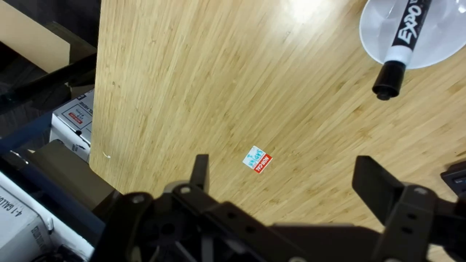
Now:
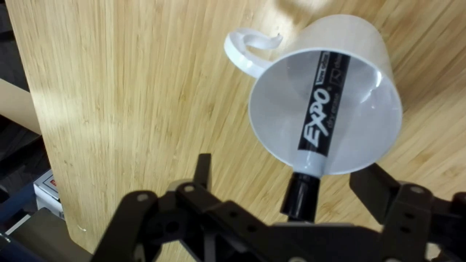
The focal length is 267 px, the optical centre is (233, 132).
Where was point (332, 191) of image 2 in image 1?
[372, 117]
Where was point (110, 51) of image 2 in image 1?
out of view
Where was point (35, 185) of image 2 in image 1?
[54, 114]
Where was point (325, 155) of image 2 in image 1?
[412, 50]
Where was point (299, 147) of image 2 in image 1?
[393, 44]
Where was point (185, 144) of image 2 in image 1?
[248, 69]
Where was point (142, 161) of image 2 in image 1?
[198, 85]
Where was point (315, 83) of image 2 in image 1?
[409, 2]
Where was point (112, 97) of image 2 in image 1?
[190, 19]
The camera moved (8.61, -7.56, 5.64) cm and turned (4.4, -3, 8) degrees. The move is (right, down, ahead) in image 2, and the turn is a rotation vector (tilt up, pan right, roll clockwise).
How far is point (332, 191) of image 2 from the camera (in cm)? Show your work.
Same point in image 1: (372, 117)
Lens distortion: small
With the camera's turn undone = (372, 117) rotated by (-4.4, 3, -8) degrees = (387, 117)
Parallax in y = 117 − 191 = -74 px
Pixels from centre = 117 − 132 = -15 px
Depth = (focal length × move down − pixels from centre × move ahead) ÷ parallax = (267 × (-7.56) − (-15) × 5.64) ÷ (-74) = (-2018.52 − (-84.6)) ÷ (-74) = -1933.92 ÷ (-74) = 26.1 cm
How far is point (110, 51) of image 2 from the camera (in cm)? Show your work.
Same point in image 1: out of view, so can't triangulate
Depth ≈ 27.9 cm
